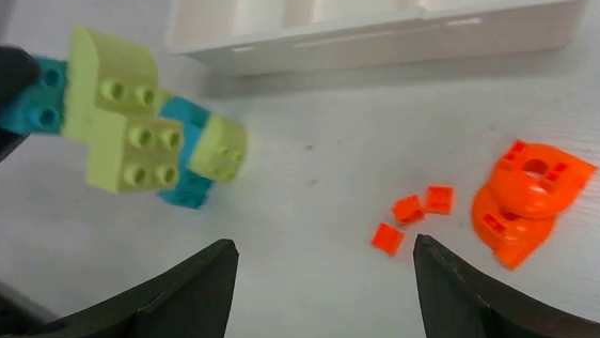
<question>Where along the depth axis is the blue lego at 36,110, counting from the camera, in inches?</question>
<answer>6.4 inches</answer>
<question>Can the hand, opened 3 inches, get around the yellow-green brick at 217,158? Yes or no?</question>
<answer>yes</answer>
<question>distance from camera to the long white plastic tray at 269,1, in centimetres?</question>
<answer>35.5 centimetres</answer>
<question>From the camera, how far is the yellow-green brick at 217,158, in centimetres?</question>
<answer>31.8 centimetres</answer>
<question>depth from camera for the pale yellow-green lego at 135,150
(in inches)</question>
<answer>6.5 inches</answer>
